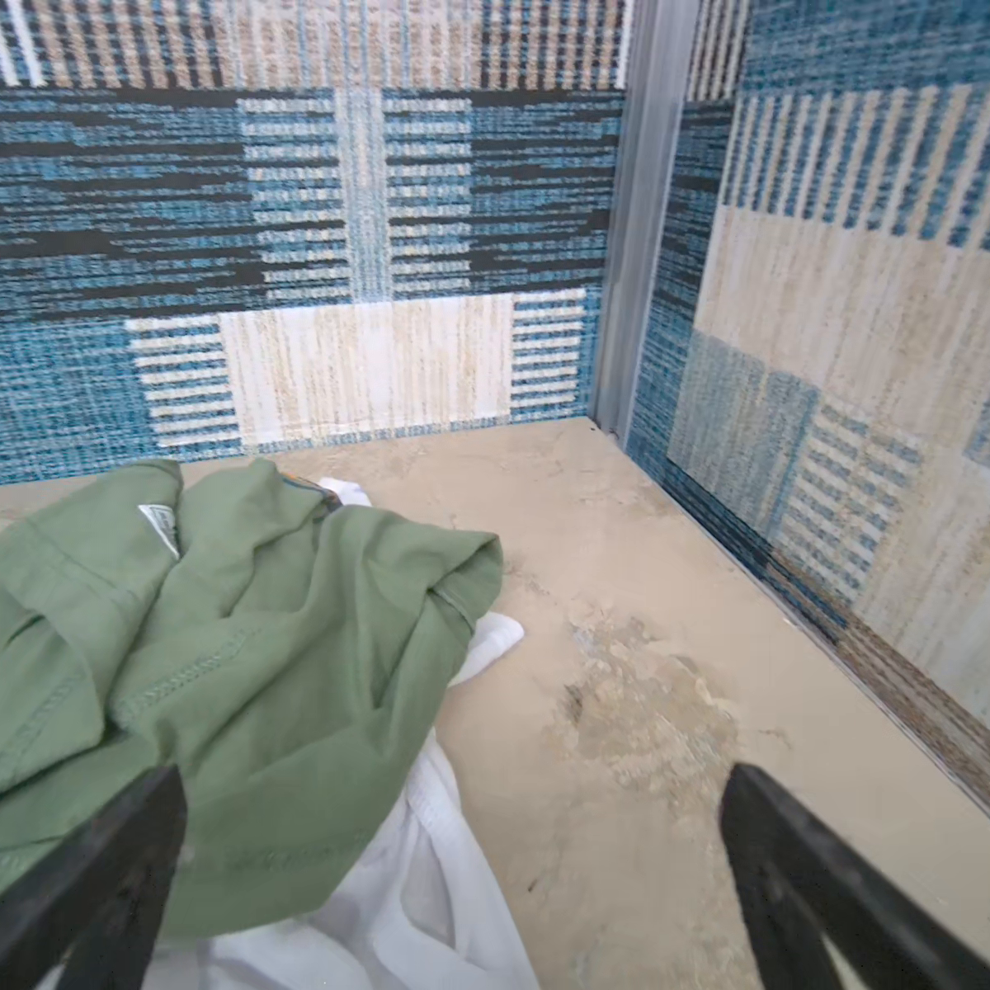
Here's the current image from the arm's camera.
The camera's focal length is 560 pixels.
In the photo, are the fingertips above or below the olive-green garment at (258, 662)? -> below
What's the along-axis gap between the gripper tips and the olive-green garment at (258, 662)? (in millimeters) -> 73
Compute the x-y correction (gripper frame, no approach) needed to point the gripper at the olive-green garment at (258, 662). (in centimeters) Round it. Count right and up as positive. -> -6, -4
